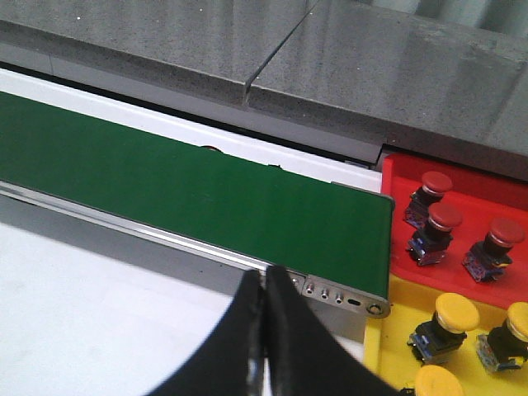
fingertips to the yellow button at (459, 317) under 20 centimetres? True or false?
false
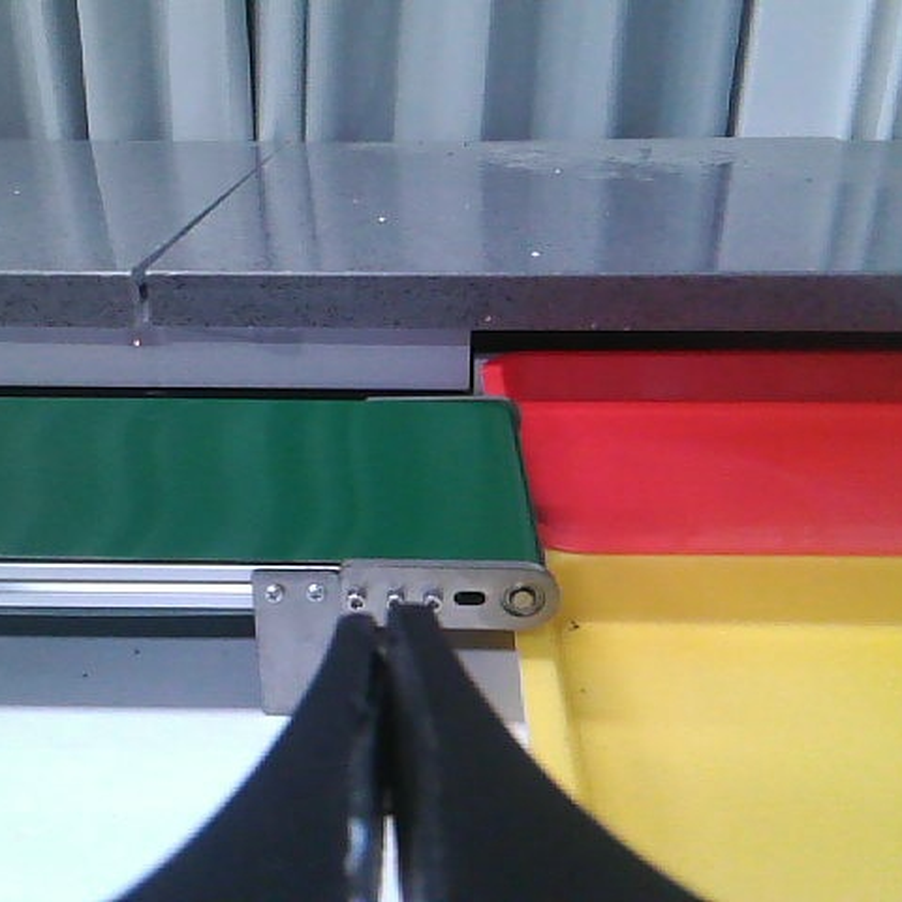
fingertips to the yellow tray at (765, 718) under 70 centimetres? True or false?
true
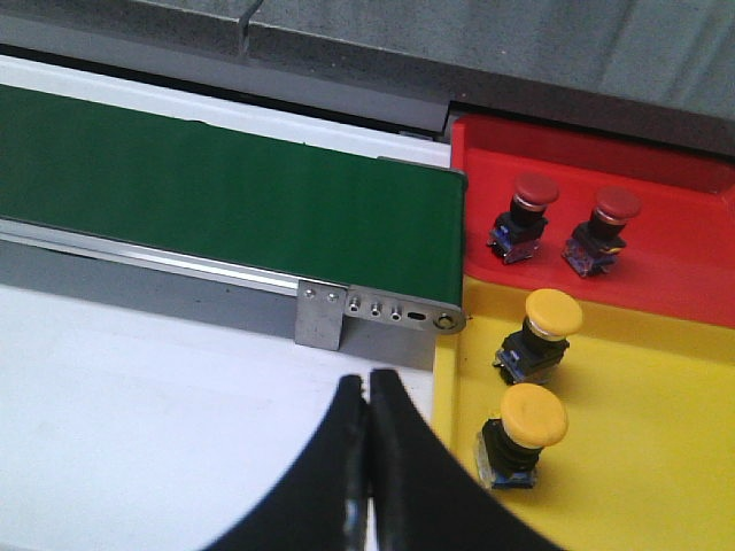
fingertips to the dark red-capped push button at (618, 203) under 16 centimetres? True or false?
false
